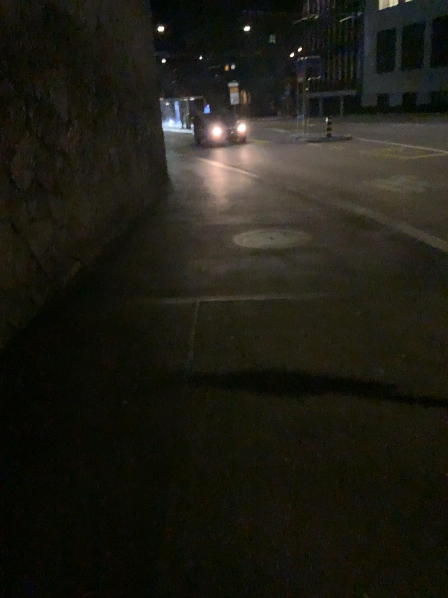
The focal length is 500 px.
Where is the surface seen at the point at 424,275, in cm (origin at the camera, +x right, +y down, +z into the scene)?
(185, -15, 459)

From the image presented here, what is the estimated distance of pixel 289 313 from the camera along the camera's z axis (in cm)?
388

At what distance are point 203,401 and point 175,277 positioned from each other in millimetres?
2221

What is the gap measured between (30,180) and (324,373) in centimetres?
283

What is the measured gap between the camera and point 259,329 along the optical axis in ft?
11.9

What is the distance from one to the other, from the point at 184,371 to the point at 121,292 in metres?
1.64

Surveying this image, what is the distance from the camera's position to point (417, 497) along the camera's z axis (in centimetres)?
201

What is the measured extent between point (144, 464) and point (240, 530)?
57 centimetres

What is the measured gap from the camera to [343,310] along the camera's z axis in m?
3.89

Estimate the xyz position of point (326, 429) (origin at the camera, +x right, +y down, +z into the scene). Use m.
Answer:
(0.51, 0.67, 2.46)

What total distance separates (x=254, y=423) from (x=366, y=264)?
9.54ft

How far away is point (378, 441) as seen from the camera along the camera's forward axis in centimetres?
236

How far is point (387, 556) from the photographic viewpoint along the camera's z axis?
174 cm

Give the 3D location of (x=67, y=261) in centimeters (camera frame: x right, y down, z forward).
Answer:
(-148, -29, 476)

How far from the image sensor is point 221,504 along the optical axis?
200 cm

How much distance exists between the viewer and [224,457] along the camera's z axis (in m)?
2.28

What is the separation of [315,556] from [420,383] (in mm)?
1403

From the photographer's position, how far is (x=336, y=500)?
6.59ft
